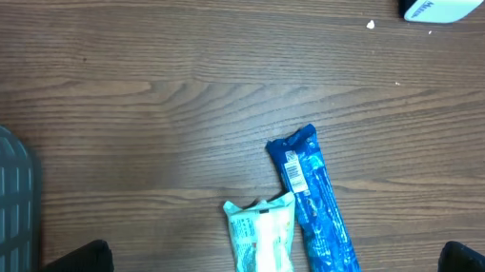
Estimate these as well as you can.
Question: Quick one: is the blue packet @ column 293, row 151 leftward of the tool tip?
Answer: nope

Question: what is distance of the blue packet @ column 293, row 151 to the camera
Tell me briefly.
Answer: About 35 cm.

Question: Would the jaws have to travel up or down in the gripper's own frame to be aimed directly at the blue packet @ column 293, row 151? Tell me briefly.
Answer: Move the gripper down.

